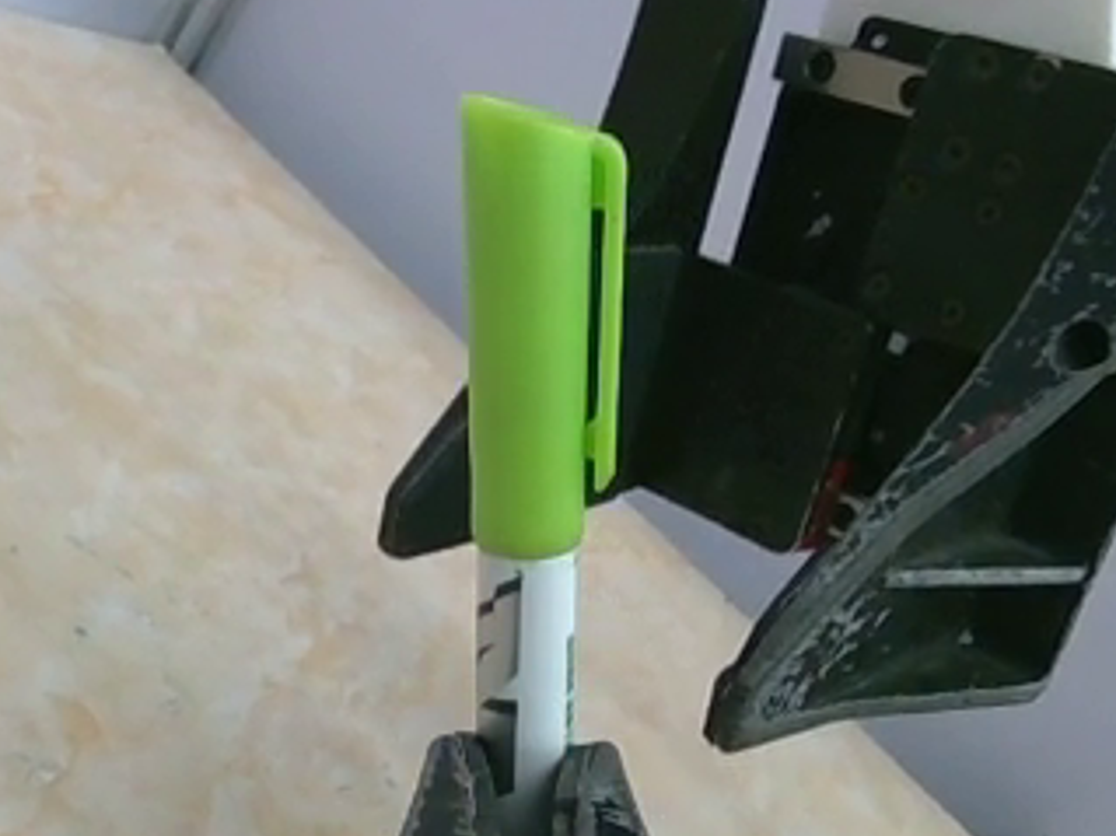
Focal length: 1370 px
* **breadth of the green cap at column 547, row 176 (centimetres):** 1.3
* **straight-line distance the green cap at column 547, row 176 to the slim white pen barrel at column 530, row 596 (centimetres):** 3.9
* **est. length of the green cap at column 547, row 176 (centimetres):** 4.0
